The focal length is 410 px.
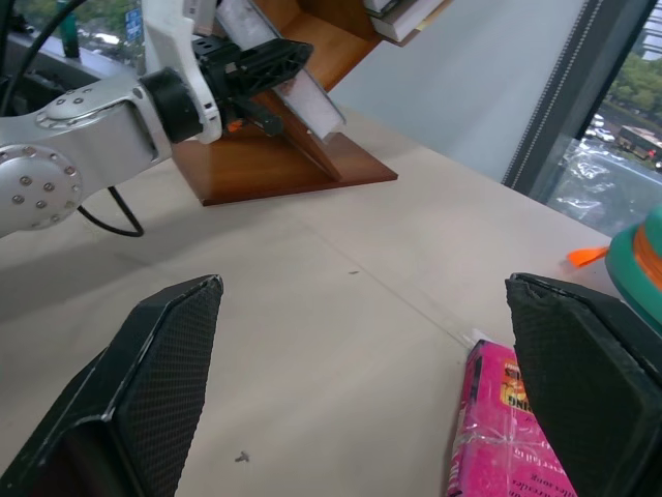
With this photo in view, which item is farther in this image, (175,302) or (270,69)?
(270,69)

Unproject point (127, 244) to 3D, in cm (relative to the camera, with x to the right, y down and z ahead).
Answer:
(-17.7, -0.2, 36.3)

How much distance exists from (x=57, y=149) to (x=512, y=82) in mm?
840

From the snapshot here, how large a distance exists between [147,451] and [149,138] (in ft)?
0.817

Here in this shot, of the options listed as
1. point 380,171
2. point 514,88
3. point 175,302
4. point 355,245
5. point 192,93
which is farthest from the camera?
point 514,88

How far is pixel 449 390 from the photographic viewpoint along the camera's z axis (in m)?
0.300

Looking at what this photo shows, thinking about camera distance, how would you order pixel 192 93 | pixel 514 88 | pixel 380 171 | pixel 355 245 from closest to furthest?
pixel 192 93, pixel 355 245, pixel 380 171, pixel 514 88

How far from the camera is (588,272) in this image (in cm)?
46.3

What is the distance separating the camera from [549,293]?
0.082 meters

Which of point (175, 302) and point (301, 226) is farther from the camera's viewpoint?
point (301, 226)

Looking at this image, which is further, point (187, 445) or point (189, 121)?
point (189, 121)

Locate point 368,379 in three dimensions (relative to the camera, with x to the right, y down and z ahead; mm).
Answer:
(32, 96, 296)

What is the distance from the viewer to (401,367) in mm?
311

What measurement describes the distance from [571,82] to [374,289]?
69.6 cm

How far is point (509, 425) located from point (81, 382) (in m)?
0.261

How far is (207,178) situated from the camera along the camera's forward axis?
46.9 centimetres

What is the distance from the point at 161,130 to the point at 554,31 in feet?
2.623

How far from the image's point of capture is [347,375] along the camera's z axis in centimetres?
29.6

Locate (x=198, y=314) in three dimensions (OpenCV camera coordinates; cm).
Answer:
(-2.7, 1.4, 8.5)

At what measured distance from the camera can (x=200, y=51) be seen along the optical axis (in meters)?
0.279

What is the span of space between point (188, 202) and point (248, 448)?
11.07 inches

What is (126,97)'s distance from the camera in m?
0.250

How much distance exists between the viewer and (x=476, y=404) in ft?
0.861
